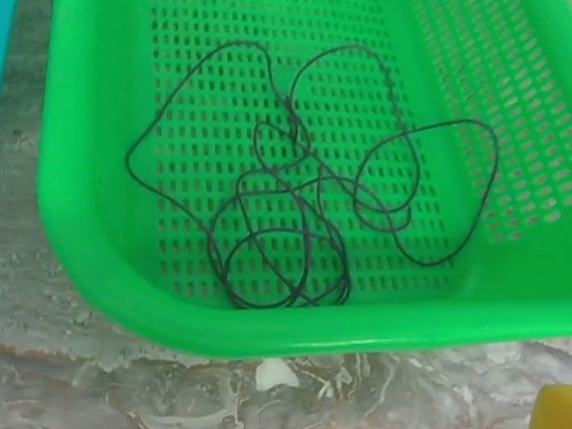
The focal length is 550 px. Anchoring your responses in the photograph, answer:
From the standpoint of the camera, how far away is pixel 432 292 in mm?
311

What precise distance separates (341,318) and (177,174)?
147 millimetres

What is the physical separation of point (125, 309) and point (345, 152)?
0.201m

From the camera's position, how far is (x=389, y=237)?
31.8cm

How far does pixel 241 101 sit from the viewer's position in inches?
13.11

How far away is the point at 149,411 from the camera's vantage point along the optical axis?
0.245 metres

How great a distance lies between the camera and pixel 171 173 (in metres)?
0.297

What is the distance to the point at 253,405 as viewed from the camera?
0.260m

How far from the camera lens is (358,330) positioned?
18.6 centimetres

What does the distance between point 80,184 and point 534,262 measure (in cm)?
23.2

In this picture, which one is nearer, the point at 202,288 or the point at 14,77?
the point at 202,288

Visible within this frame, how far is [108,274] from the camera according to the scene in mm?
172

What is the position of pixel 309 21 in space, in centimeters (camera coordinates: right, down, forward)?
(1.6, -13.3, 38.1)

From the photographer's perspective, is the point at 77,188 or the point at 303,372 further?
the point at 303,372

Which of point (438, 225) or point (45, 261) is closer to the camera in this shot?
point (45, 261)

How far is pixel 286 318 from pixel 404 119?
21.9 centimetres

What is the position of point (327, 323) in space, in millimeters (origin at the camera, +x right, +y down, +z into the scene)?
(14, 36, 185)

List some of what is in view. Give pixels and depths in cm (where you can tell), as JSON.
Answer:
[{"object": "black cable", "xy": [304, 202]}, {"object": "teal basket", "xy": [3, 13], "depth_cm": 19.3}, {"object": "green basket", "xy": [73, 153], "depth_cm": 18.5}]
